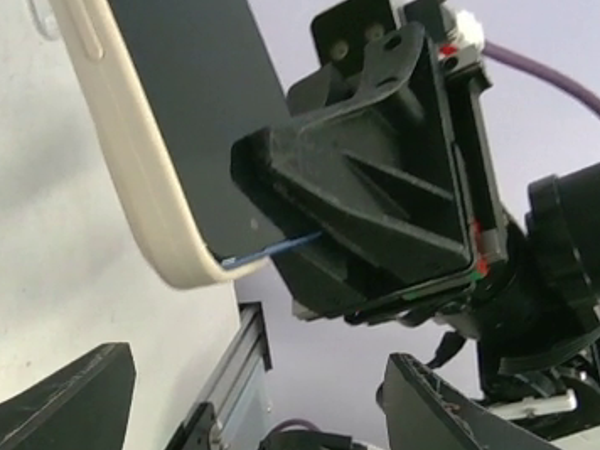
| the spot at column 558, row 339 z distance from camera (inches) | 12.1 |
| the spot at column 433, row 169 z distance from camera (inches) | 8.6 |
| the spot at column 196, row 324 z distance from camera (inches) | 24.4 |
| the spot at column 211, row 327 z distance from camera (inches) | 26.0 |
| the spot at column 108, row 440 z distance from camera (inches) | 5.1 |
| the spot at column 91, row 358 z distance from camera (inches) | 5.2 |
